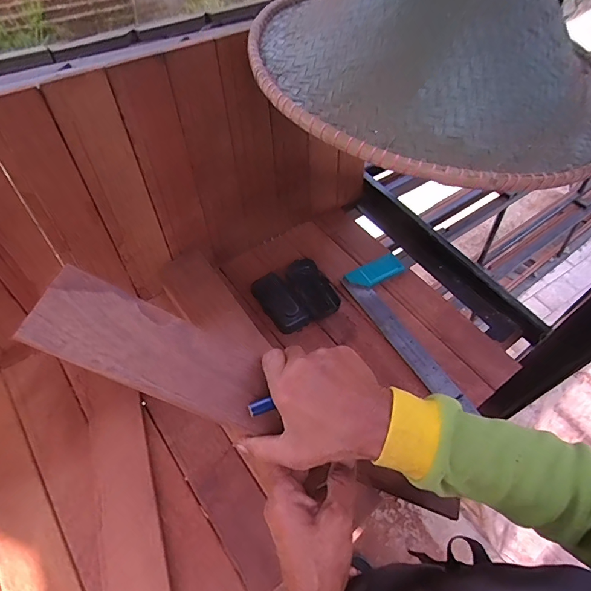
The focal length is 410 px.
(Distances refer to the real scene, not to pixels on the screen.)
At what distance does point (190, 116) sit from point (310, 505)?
45.6 cm

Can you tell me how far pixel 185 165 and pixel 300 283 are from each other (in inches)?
9.52

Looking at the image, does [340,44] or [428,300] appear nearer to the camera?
[340,44]

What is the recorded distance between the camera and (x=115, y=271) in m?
0.580

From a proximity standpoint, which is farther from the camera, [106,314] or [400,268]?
[400,268]

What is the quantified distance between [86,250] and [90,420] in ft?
0.715

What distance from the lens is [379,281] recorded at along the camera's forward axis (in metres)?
0.671

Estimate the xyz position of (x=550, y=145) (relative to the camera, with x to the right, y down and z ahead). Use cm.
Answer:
(24.0, -14.1, 38.5)

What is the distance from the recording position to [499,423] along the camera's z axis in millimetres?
326

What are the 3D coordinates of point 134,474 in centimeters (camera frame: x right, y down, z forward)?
(-18.9, 21.0, 48.0)

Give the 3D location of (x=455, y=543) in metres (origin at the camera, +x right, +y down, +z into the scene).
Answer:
(0.149, 0.232, 0.383)

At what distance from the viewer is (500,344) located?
0.624 m

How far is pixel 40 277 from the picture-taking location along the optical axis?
1.693ft

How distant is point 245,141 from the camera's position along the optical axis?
22.78 inches

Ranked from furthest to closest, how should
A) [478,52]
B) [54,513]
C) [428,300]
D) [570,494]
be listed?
[428,300]
[54,513]
[478,52]
[570,494]

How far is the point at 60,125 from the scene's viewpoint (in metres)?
0.435

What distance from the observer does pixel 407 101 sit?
1.230 ft

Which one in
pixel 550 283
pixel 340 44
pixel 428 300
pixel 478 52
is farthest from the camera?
pixel 550 283

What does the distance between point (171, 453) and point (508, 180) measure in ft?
1.546

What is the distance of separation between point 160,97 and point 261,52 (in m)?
0.129

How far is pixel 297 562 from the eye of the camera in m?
0.306

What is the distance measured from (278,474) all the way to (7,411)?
397 mm
